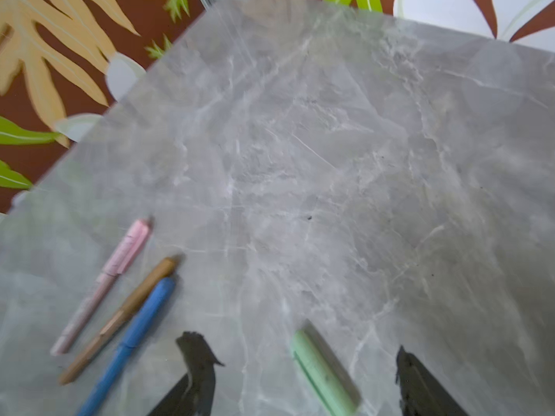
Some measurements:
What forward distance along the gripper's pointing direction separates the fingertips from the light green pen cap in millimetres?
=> Close to 48 mm.
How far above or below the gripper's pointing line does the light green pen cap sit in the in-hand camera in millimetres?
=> That's 74 mm down, gripper frame.
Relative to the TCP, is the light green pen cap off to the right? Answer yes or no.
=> yes
